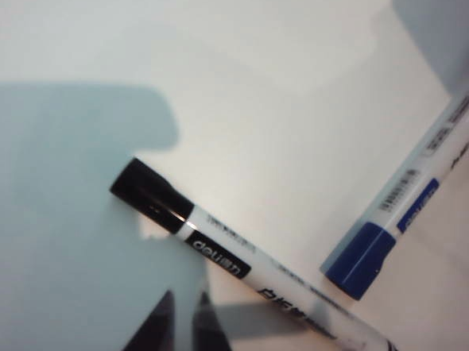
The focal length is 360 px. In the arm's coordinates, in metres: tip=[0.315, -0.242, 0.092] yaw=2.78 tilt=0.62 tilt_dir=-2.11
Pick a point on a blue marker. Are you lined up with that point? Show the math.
Blue marker: pixel (413, 184)
Where the gripper would land if lowered straight down: (181, 264)
Error right in the image: about 0.100 m
Error up in the image: about 0.037 m
Image right, in the arm's axes = (cos(yaw), sin(yaw)) = (cos(2.78), sin(2.78)) = (-0.935, 0.354)
Image up, in the arm's axes = (-sin(yaw), cos(yaw)) = (-0.354, -0.935)
Move = error right * image right + error up * image up = 0.100 * (-0.935, 0.354) + 0.037 * (-0.354, -0.935) = (-0.107, 0.001) m
New position = tip + move = (0.315, -0.242) + (-0.107, 0.001) = (0.208, -0.241) m
Length of the move = sqrt((-0.107)^2 + 0.001^2) = 0.107 m
Lined up (within 0.02 m)? 0.107 >= 0.02, so no
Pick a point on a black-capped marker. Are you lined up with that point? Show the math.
Black-capped marker: pixel (139, 186)
Where the gripper would land if lowered straight down: (181, 264)
Error right in the image: about -0.017 m
Error up in the image: about 0.032 m
Image right, in the arm's axes = (cos(yaw), sin(yaw)) = (cos(2.78), sin(2.78)) = (-0.935, 0.354)
Image up, in the arm's axes = (-sin(yaw), cos(yaw)) = (-0.354, -0.935)
Move = error right * image right + error up * image up = -0.017 * (-0.935, 0.354) + 0.032 * (-0.354, -0.935) = (0.005, -0.036) m
New position = tip + move = (0.315, -0.242) + (0.005, -0.036) = (0.320, -0.278) m
Length of the move = sqrt(0.005^2 + (-0.036)^2) = 0.036 m
Lined up (within 0.02 m)? 0.036 >= 0.02, so no
